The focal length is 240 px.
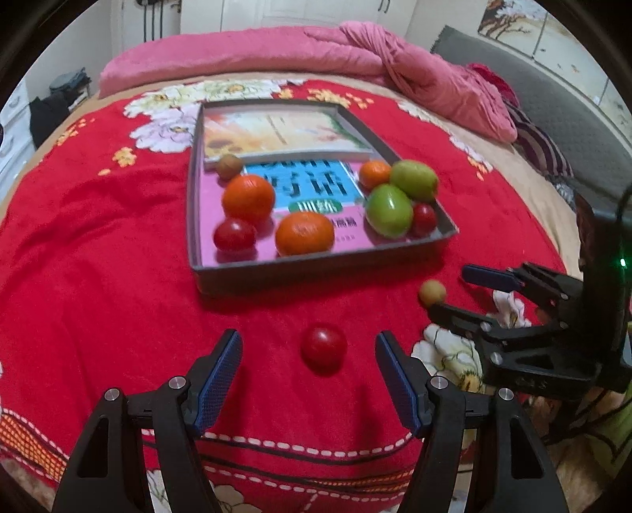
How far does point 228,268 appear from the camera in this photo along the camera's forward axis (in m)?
0.132

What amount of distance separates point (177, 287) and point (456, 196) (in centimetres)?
35.6

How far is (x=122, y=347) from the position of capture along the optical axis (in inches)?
4.71

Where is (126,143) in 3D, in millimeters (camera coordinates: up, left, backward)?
(171, 247, -222)

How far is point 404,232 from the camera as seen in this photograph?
0.628 feet

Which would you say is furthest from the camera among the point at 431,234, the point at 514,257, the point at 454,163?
the point at 454,163

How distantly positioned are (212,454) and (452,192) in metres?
0.403

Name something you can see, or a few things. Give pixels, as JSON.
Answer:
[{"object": "rumpled pink quilt", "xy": [395, 66]}, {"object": "red blanket", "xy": [98, 257]}]

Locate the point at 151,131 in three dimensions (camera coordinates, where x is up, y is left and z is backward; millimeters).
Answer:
(194, 223, -244)

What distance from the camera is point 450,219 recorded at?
0.203 metres

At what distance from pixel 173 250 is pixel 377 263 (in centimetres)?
15.9

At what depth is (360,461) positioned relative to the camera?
0.390ft

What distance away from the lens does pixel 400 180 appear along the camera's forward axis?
20.6cm

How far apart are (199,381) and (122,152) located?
0.997 feet

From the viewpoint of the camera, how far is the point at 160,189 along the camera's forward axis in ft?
0.641

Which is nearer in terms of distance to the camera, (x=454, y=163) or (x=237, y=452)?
(x=237, y=452)

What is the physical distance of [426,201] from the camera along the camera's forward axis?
0.682ft

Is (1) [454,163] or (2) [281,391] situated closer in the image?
(2) [281,391]
